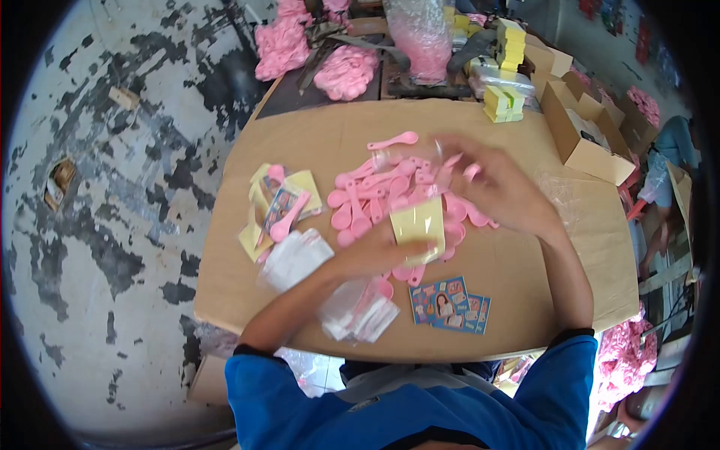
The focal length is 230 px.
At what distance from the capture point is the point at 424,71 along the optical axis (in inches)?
22.24

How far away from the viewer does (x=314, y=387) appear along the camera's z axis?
94.0 centimetres

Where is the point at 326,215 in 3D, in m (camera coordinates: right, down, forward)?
(-0.056, -0.012, 0.445)

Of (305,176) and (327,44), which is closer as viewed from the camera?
(305,176)

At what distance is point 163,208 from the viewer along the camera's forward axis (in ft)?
2.35

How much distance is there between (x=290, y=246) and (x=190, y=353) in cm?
97.1

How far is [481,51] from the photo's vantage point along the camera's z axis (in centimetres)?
45.6

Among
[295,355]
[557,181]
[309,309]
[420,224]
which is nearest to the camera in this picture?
[420,224]

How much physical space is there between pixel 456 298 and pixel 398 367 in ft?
1.05

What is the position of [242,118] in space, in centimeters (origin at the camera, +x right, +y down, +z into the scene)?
(-66.0, -59.7, 113.2)

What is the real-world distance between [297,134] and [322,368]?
108.0 centimetres

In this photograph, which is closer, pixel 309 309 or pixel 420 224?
pixel 420 224

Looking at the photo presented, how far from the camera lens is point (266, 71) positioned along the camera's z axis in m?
0.74

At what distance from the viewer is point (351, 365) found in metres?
0.56

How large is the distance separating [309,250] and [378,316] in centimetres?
16.2

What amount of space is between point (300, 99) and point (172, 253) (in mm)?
824

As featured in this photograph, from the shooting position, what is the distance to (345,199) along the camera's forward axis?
1.444ft

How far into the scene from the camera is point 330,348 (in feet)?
1.04

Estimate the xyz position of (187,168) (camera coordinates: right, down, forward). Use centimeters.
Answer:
(-76.7, -24.3, 83.2)

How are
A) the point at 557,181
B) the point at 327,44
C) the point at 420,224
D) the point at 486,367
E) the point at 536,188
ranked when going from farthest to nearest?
the point at 327,44 → the point at 486,367 → the point at 557,181 → the point at 420,224 → the point at 536,188

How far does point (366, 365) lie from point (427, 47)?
0.89 meters

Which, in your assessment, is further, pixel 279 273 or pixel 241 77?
pixel 241 77

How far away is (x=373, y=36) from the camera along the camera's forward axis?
2.754 ft
